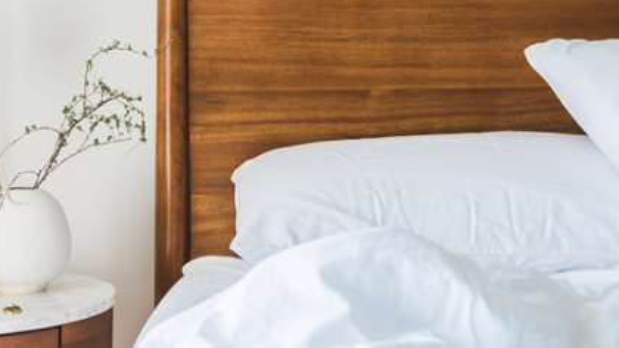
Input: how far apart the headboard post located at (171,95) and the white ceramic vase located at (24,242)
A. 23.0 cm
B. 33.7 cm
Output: B
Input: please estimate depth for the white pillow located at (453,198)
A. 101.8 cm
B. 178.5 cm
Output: B
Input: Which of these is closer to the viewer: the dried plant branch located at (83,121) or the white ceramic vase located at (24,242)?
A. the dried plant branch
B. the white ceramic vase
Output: B
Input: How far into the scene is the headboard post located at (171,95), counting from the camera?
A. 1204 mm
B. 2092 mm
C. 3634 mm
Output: B
